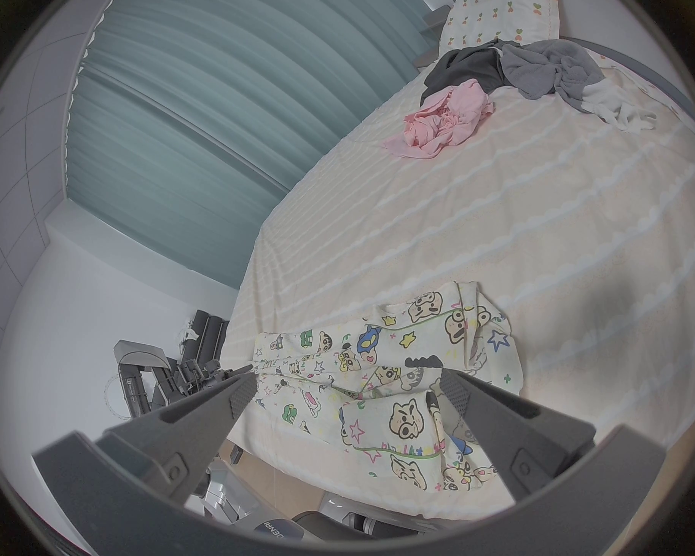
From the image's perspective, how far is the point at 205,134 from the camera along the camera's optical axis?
103.5cm

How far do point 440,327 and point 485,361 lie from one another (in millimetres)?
62

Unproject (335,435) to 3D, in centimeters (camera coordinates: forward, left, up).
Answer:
(25.3, 1.8, -24.1)

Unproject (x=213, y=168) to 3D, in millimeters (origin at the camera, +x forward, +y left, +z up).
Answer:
(1252, 1069, 872)

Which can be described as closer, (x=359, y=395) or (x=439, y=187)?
(x=359, y=395)

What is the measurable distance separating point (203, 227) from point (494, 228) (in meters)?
2.22

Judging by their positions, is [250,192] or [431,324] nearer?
[431,324]

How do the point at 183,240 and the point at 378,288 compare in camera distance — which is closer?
the point at 378,288

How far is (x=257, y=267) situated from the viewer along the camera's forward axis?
3.346 ft

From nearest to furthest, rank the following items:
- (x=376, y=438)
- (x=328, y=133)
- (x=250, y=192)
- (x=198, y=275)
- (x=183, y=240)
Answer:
(x=376, y=438)
(x=328, y=133)
(x=250, y=192)
(x=183, y=240)
(x=198, y=275)

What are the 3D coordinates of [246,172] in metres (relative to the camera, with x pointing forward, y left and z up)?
(1.335, 0.798, 0.833)

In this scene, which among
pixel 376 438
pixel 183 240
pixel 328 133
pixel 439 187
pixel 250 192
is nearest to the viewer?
pixel 376 438

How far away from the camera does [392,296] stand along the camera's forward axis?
0.32 m

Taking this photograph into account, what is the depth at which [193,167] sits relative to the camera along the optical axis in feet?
3.94

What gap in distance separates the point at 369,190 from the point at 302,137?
3.569 feet

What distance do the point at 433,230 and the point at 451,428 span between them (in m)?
0.28

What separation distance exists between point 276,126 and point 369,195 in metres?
1.17

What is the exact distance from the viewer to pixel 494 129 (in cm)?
28.2

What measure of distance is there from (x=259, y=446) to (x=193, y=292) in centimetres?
230.4

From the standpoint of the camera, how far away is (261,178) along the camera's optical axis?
1.39 m

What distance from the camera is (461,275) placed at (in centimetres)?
24.5

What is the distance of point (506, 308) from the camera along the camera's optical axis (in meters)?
0.19

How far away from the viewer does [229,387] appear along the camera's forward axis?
0.223 ft
